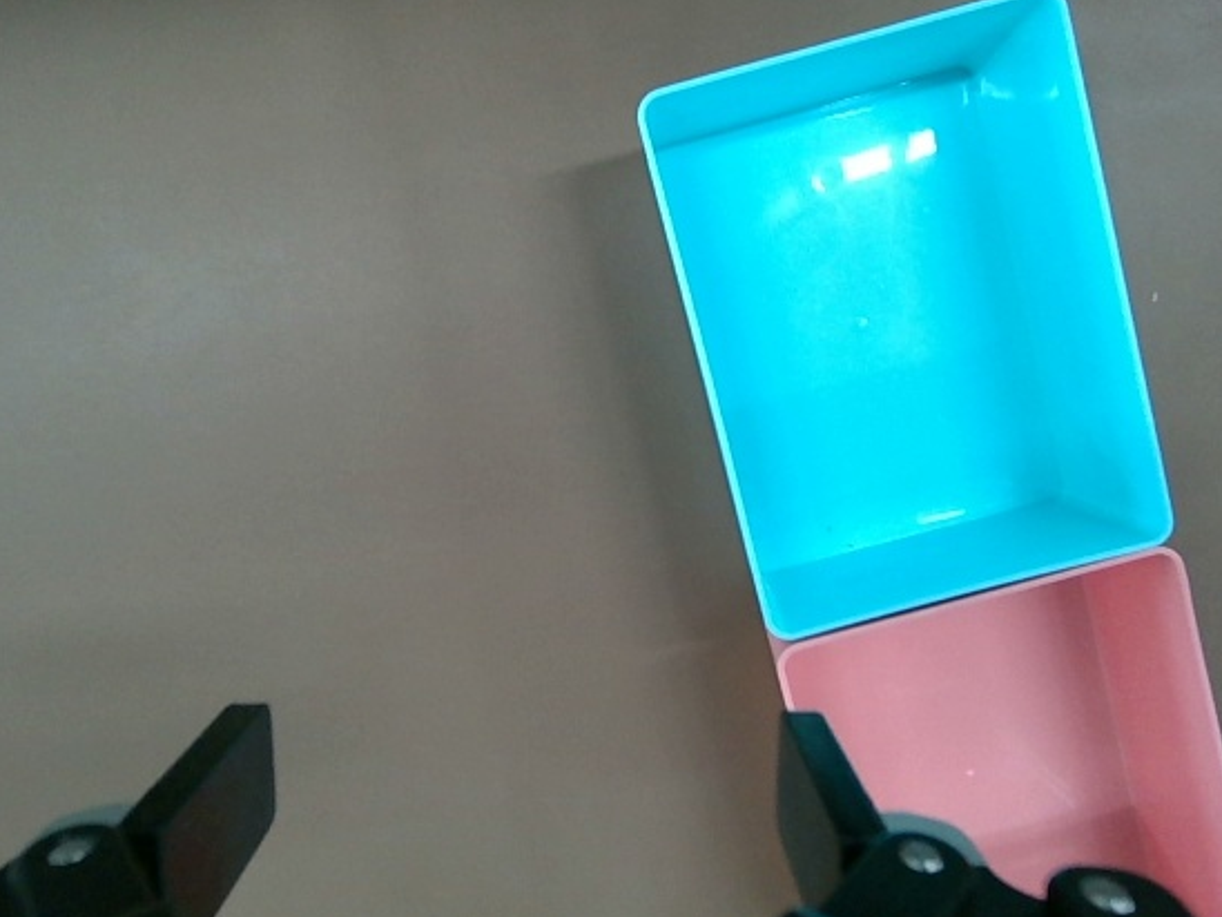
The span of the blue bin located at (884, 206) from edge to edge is 24.9 centimeters.
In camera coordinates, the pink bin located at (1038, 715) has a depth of 60.0 centimeters.
